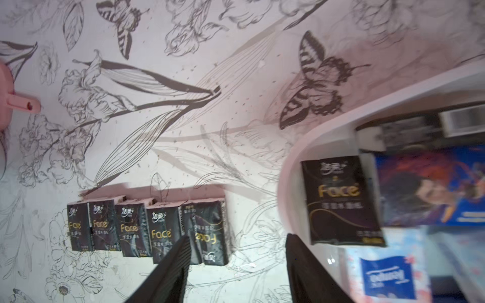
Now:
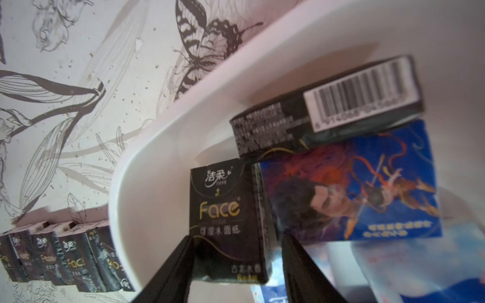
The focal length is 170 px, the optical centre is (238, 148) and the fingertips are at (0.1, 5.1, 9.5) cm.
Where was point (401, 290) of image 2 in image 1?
out of view
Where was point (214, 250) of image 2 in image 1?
[337, 219]
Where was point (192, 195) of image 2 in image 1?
[307, 180]
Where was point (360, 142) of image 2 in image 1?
[458, 152]
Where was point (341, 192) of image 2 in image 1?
[444, 186]
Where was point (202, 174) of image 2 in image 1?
[315, 165]
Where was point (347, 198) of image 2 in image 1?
[447, 191]
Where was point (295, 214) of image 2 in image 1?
[402, 200]
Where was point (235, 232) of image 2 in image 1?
[358, 207]
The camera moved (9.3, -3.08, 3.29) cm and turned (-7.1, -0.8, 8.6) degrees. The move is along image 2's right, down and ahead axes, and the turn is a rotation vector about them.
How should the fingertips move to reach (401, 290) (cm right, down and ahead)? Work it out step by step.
Match in image 1: out of view, so can't triangulate
Estimated depth ≈ 7.8 cm
Right of the camera ≈ 7.5 cm
Down from the camera ≈ 6.1 cm
From the fingertips = (right, down, depth) − fingertips = (7.5, 6.1, 7.8) − (0.1, 5.1, 9.5) = (7.4, 1.0, -1.7) cm
Would closing now pinch that exact spot? no
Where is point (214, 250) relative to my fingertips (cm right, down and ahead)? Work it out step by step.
Match in image 1: (337, 219)
Lens distortion: small
Corrected for the turn = (337, 219) rotated by (7.1, 0.8, -8.6) degrees = (344, 181)
Disparity in x = 344 − 214 = 130 px
Pixels from centre = 344 − 238 = 106 px
Depth = (focal length × move right − pixels from centre × move ahead) ÷ disparity = (170 × 9.3 − 106 × 3.29) ÷ 130 = (1581 − 348.74) ÷ 130 = 1232.26 ÷ 130 = 9.5 cm
Right of the camera ≈ -1.3 cm
Down from the camera ≈ 5.3 cm
From the fingertips = (right, down, depth) − fingertips = (-1.3, 5.3, 9.5) − (0.1, 5.1, 9.5) = (-1.4, 0.2, 0.0) cm
Would closing now pinch that exact spot? yes
